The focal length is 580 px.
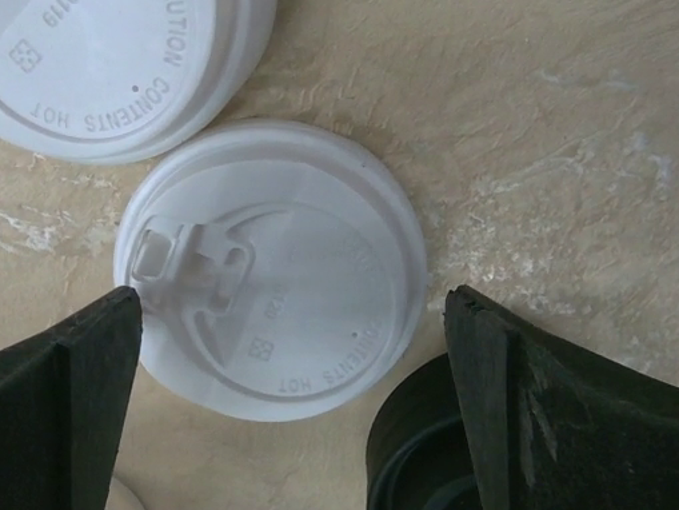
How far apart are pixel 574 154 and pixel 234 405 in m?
0.120

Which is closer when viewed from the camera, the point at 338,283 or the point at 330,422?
the point at 338,283

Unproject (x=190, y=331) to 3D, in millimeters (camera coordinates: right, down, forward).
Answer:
(-42, 21, 159)

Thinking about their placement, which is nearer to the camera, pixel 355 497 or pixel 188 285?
pixel 188 285

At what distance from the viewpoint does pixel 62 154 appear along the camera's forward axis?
0.455 ft

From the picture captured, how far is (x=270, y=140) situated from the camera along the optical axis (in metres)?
0.144

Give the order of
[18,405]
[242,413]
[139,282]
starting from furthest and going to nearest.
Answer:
[242,413]
[139,282]
[18,405]

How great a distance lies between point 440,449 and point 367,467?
0.044 meters

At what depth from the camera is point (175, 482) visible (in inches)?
8.00

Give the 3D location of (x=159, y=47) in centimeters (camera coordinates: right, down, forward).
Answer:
(-4.0, -4.6, 12.5)

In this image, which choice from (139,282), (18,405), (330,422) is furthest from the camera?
(330,422)

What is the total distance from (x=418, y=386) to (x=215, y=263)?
0.074m

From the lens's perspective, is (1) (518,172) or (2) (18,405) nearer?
(2) (18,405)

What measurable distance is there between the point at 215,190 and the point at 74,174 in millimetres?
52

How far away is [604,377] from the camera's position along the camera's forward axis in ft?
0.300

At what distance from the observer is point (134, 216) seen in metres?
0.150

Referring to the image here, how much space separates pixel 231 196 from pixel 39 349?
2.38 inches

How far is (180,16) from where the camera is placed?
122mm

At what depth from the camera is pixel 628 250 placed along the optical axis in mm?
174

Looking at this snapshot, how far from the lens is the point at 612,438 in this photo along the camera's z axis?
0.074m

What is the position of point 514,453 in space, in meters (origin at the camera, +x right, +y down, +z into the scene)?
(0.031, 0.035, 0.105)

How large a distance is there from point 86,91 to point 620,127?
14.0 cm

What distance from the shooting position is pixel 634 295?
0.180 meters
